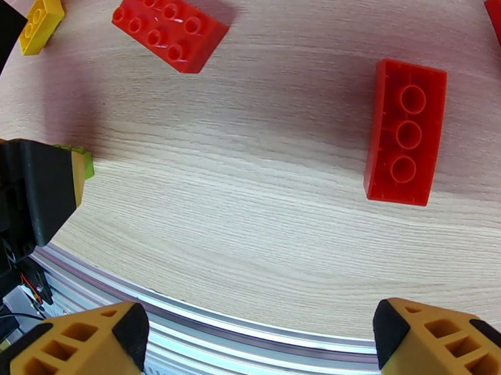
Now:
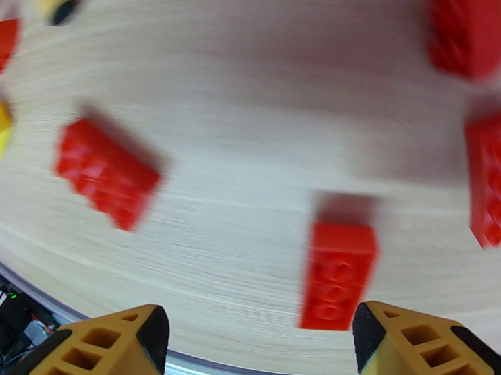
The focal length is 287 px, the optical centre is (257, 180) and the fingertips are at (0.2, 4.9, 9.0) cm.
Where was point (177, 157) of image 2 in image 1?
[246, 7]
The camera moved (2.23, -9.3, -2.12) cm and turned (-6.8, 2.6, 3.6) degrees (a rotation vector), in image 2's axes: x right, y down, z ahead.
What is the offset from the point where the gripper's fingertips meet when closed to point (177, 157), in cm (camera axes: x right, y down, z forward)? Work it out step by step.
Match in image 1: (246, 7)
Lens distortion: too large to triangulate
Estimated depth ≈ 13.6 cm
Right of the camera = (x − centre x) × depth ÷ focal length = (177 − 257) × 13.6 ÷ 287 = -3.8 cm
Down from the camera = (y − centre y) × depth ÷ focal length = (157 − 180) × 13.6 ÷ 287 = -1.1 cm
Offset = (right, down, depth) − fingertips = (-3.8, -1.1, 13.6) − (0.2, 4.9, 9.0) = (-4.0, -6.0, 4.6) cm
Would the fingertips close on that exact spot? no
